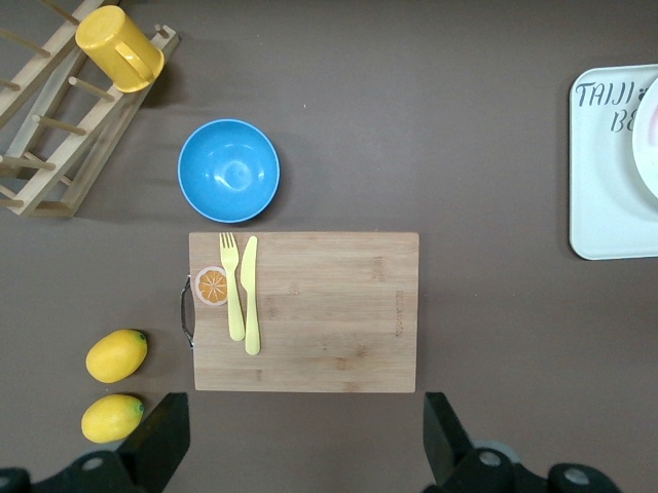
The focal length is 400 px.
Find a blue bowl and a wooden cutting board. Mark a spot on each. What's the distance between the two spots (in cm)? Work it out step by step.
Blue bowl: at (228, 169), depth: about 56.0 cm
Wooden cutting board: at (329, 308), depth: about 57.5 cm
Offset across the image: about 24.3 cm
Depth offset = 57.5 - 56.0 = 1.5 cm
Straight-line distance = sqrt(offset across the image^2 + depth offset^2) = sqrt(24.3^2 + 1.5^2) = 24.3 cm
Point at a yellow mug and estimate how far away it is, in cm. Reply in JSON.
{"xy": [119, 48], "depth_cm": 45.0}
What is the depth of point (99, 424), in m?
0.555
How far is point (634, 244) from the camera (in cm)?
57.0
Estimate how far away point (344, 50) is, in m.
0.554
